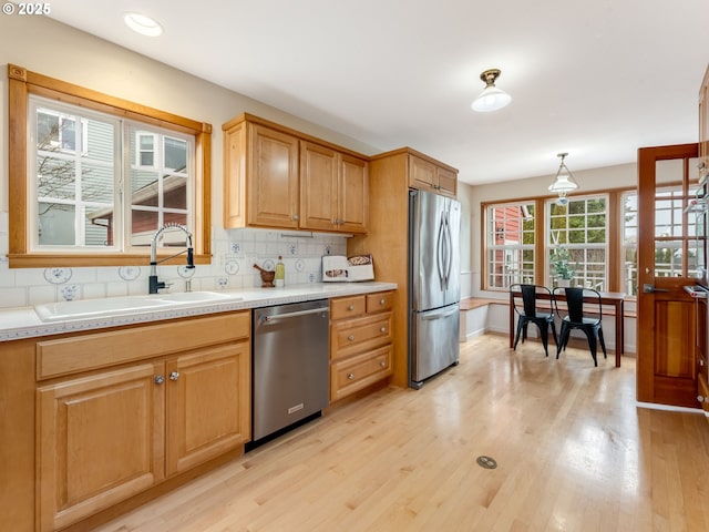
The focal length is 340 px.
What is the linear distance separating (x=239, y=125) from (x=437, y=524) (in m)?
2.59

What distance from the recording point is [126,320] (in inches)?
58.7

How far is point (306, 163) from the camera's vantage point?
272 cm

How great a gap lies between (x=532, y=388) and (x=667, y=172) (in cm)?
202

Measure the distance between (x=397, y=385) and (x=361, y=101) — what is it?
249 centimetres

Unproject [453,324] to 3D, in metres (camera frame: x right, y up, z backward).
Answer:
(1.04, -0.61, -3.55)

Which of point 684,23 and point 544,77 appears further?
point 544,77

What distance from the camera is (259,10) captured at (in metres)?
1.75

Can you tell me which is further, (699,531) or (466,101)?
(466,101)

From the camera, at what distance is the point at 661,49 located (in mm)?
2021

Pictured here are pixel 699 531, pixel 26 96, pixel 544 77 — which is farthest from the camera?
pixel 544 77

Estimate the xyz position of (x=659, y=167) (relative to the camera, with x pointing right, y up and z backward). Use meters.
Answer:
(2.34, 0.75, -2.59)

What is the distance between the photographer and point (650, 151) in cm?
261

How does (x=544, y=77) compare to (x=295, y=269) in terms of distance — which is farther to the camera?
(x=295, y=269)

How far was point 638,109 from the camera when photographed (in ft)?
9.25

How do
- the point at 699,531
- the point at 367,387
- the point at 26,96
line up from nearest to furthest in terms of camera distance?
the point at 699,531, the point at 26,96, the point at 367,387

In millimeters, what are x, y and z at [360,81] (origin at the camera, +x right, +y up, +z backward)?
(44, 1338, -2445)

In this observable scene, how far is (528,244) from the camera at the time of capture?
520 centimetres

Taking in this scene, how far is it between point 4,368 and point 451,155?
4156 millimetres

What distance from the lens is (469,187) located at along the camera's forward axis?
560cm

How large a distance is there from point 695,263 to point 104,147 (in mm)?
4134

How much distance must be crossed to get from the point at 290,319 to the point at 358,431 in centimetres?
91

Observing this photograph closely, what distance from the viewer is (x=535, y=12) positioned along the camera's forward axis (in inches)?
68.6
